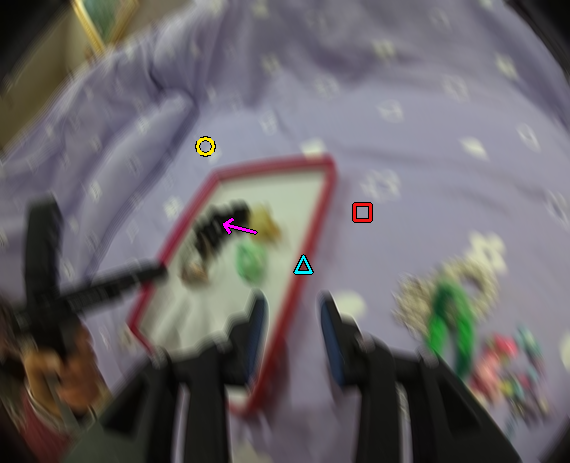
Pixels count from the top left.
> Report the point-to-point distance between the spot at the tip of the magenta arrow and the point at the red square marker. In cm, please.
Roughly 16.8 cm.
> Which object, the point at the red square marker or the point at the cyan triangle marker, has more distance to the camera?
That's the point at the red square marker.
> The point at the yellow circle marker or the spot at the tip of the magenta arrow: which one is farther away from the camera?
That would be the point at the yellow circle marker.
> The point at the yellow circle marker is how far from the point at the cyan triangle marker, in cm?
About 44.6 cm.
